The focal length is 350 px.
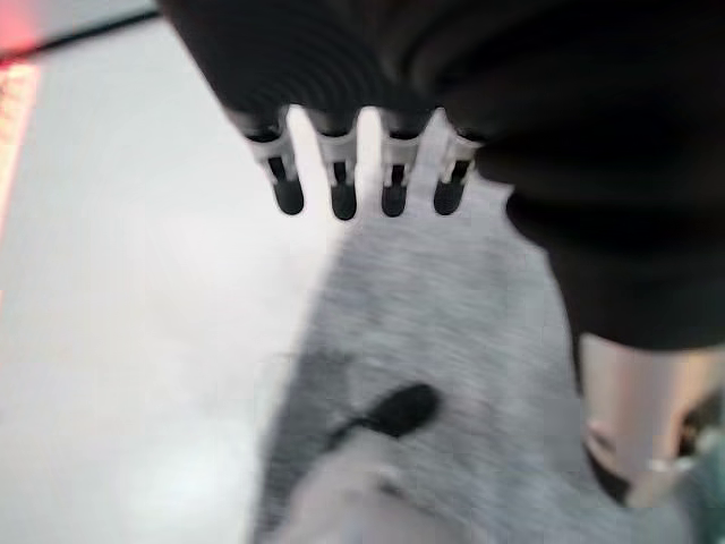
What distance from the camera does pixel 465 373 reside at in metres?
0.609

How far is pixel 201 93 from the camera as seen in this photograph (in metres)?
0.807

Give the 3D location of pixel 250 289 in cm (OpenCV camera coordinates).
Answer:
(-22.5, -1.1, 66.0)

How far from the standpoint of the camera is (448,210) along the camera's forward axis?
6.06 inches

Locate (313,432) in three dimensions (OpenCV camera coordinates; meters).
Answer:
(-0.094, 0.227, 0.582)

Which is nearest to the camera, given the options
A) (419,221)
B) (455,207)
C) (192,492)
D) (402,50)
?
(402,50)

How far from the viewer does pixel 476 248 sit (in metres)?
0.680

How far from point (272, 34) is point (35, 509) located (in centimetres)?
82.2

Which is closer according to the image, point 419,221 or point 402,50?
point 402,50

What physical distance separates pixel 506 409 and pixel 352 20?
2.066 ft

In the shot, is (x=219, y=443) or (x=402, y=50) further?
(x=219, y=443)

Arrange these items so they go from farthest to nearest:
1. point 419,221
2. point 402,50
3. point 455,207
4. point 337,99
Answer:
point 419,221, point 455,207, point 337,99, point 402,50

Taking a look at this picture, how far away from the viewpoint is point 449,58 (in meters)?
0.053

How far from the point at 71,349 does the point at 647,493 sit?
0.813m

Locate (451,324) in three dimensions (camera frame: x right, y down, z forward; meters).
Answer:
(0.146, 0.054, 0.635)

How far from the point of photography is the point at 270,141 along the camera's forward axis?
0.345 ft

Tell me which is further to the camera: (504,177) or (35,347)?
(35,347)

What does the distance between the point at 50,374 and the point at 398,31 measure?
2.692 ft

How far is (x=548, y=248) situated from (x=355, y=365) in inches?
22.47

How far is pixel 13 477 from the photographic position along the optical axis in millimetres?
572

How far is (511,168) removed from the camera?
60 mm

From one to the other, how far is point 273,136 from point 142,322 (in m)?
0.671

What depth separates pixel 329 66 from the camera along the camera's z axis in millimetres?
70
